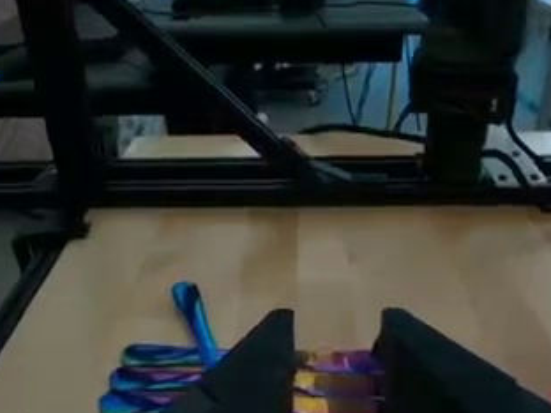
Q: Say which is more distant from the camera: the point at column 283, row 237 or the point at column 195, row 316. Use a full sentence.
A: Comparing the point at column 283, row 237 with the point at column 195, row 316, the object at greater depth is the point at column 283, row 237.
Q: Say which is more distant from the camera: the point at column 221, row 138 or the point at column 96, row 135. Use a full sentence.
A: Comparing the point at column 221, row 138 with the point at column 96, row 135, the object at greater depth is the point at column 221, row 138.
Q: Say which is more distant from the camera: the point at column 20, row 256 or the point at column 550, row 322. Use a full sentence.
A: Comparing the point at column 20, row 256 with the point at column 550, row 322, the object at greater depth is the point at column 20, row 256.
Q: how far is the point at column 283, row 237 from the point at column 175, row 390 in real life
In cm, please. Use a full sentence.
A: The segment joining the point at column 175, row 390 and the point at column 283, row 237 has a length of 18.5 cm.
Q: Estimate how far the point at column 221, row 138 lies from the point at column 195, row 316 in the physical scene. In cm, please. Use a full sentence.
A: The vector from the point at column 195, row 316 to the point at column 221, row 138 has a length of 31.7 cm.
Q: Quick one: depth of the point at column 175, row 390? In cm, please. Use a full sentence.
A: From where the picture was taken, the point at column 175, row 390 is about 34.3 cm away.
